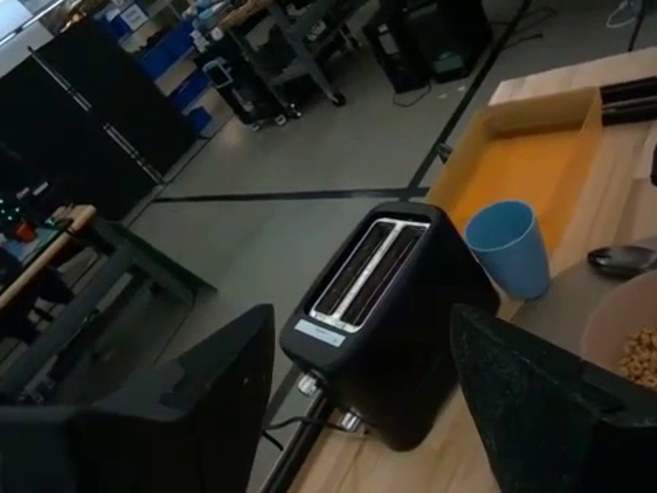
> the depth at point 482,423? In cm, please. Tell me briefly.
Point 482,423 is at a depth of 8.9 cm.
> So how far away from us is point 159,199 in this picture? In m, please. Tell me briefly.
The estimated depth of point 159,199 from the camera is 4.503 m.
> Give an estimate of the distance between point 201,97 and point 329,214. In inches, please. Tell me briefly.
The vector from point 201,97 to point 329,214 has a length of 126.1 in.
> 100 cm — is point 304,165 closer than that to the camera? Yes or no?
no
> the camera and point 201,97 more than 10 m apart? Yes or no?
no
